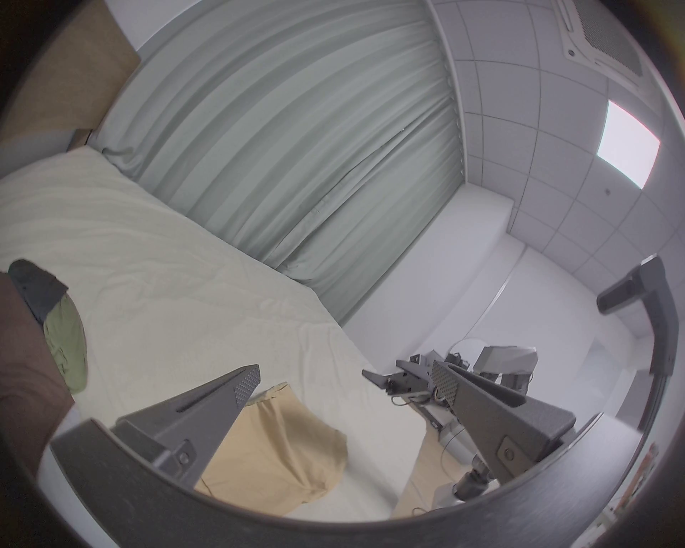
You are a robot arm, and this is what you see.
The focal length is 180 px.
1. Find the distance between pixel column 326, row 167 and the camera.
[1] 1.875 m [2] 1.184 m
2
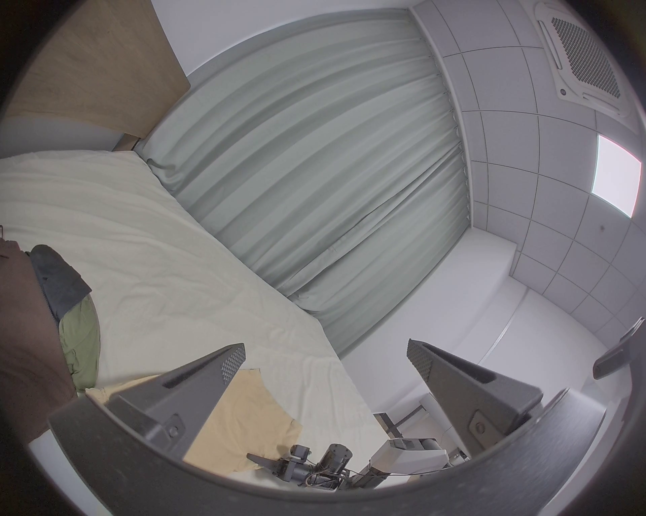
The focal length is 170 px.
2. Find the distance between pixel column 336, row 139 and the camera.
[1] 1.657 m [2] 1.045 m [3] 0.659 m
2
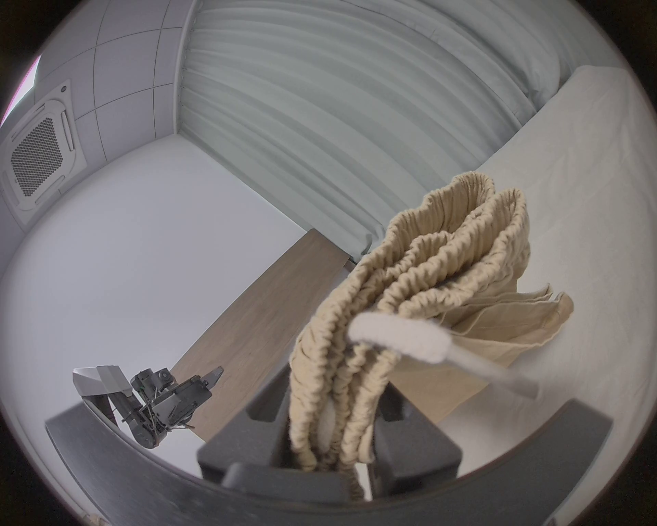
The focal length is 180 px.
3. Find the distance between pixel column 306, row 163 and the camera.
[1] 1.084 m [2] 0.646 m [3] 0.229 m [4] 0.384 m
1
